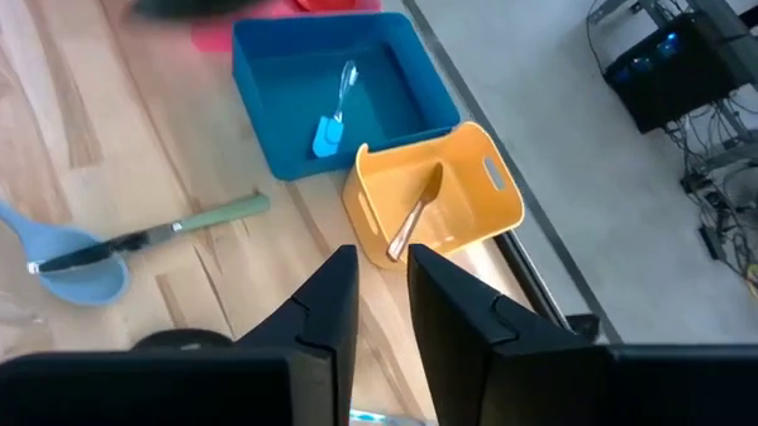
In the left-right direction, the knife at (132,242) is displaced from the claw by 21.2cm to the left.
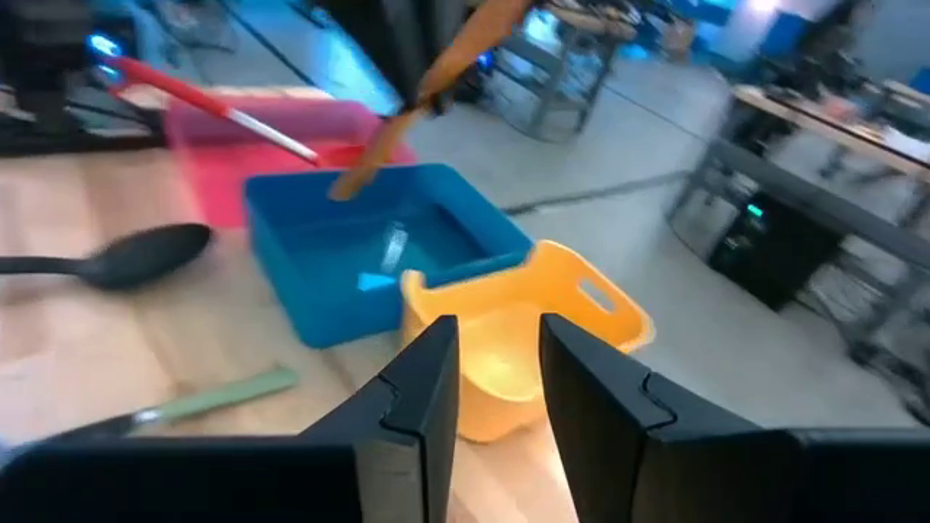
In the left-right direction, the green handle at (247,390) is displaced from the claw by 16.8cm to the left.
